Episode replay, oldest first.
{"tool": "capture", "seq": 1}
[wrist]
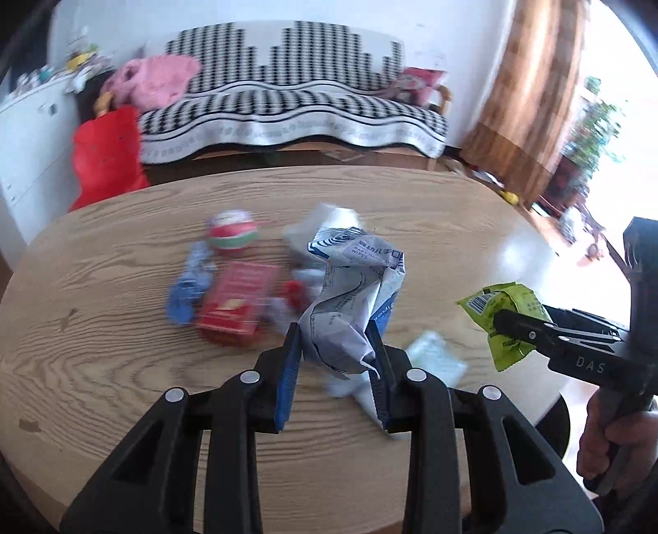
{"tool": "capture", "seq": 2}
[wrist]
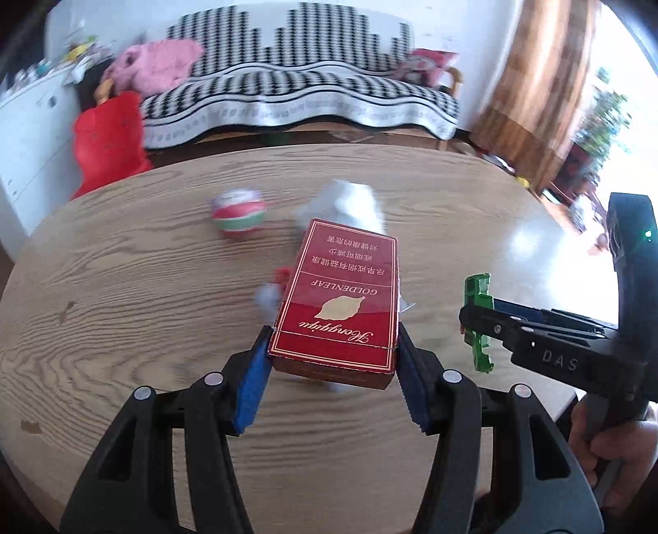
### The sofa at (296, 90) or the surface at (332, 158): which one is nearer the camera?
The surface at (332, 158).

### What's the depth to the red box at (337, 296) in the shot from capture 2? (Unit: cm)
11.8cm.

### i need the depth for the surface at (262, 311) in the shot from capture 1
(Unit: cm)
21.5cm.

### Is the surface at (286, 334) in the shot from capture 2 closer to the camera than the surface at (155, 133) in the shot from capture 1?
Yes.

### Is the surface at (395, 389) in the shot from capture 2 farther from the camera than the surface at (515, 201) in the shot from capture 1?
No.

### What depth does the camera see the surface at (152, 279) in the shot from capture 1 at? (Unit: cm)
24.8cm.

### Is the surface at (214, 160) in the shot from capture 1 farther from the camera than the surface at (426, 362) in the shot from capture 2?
Yes.

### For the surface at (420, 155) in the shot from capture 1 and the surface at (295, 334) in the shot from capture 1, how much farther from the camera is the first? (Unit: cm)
99.5cm.

